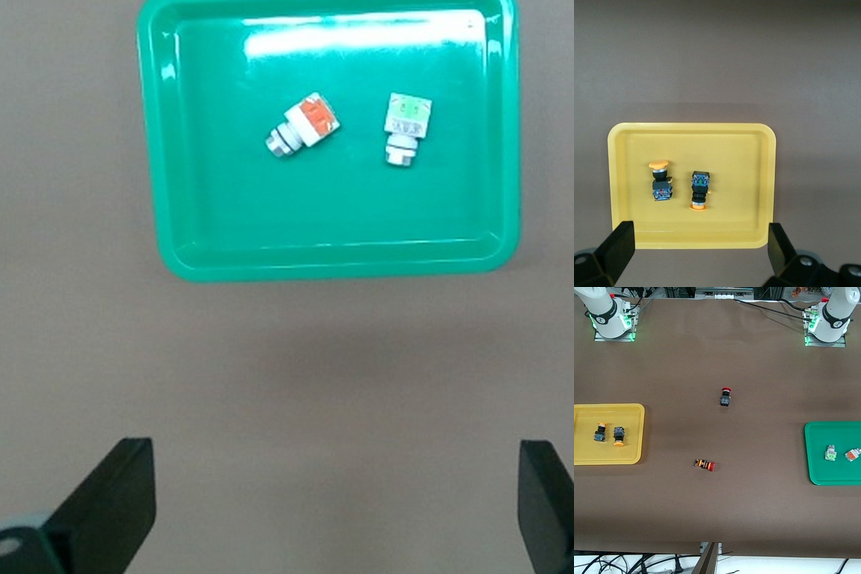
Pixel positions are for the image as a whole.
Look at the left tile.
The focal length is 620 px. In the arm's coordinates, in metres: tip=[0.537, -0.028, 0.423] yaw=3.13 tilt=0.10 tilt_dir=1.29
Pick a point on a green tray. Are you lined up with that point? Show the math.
Green tray: pixel (341, 240)
Spot straight below the gripper: (379, 202)
Error right in the picture ≈ -0.037 m
Error up in the picture ≈ -0.035 m
Picture right, in the arm's axes = (cos(yaw), sin(yaw)) = (cos(3.13), sin(3.13)) = (-1.000, 0.012)
Picture up, in the arm's axes = (-sin(yaw), cos(yaw)) = (-0.012, -1.000)
Move = error right × picture right + error up × picture up = -0.037 × (-1.000, 0.012) + (-0.035) × (-0.012, -1.000) = (0.037, 0.035) m
Target = tip + move = (0.537, -0.028) + (0.037, 0.035) = (0.574, 0.007) m
Length of the move = √(0.037² + 0.035²) = 0.051 m
Lined up (within 0.02 m)? 0.051 ≥ 0.02, so no
